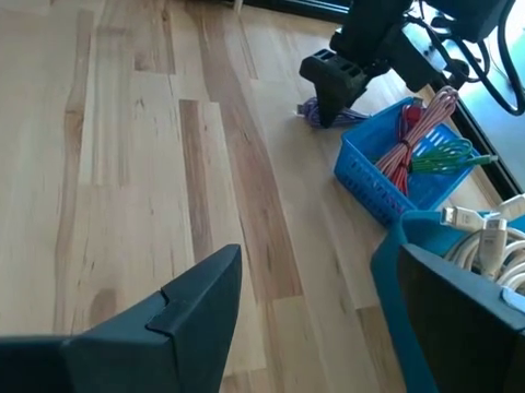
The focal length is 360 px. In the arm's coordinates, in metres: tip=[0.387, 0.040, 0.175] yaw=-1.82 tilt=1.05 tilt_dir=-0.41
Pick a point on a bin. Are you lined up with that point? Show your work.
Bin: pixel (400, 269)
Where the gripper would land if lowered straight down: (235, 376)
Error right in the image ≈ 0.020 m
Error up in the image ≈ -0.005 m, ignoring height (the point only appears above the landing spot because of the viewpoint)
Image right, in the arm's axes = (cos(yaw), sin(yaw)) = (cos(-1.82), sin(-1.82)) = (-0.247, -0.969)
Image up, in the arm's axes = (-sin(yaw), cos(yaw)) = (0.969, -0.247)
Move = error right · image right + error up · image up = 0.020 · (-0.247, -0.969) + (-0.005) · (0.969, -0.247) = (-0.010, -0.018) m
Target = tip + move = (0.387, 0.040) + (-0.010, -0.018) = (0.377, 0.022) m
Length of the move = √((-0.010)² + (-0.018)²) = 0.021 m
Lined up (within 0.02 m)? 0.021 ≥ 0.02, so no
